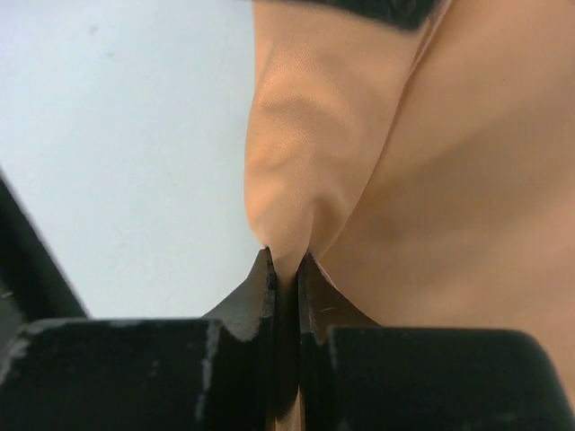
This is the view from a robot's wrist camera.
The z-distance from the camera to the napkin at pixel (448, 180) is 14.0 centimetres.
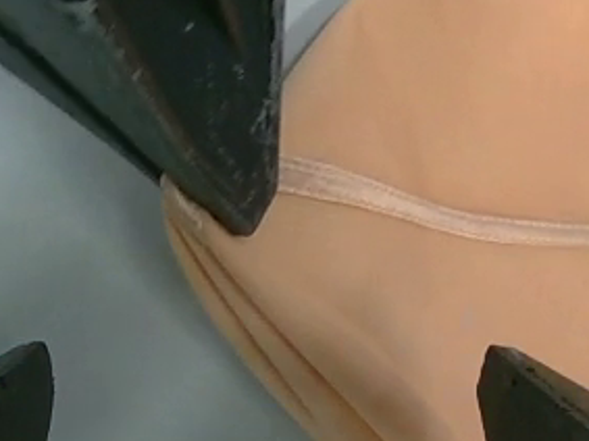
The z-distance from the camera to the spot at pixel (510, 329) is 22.5 centimetres.
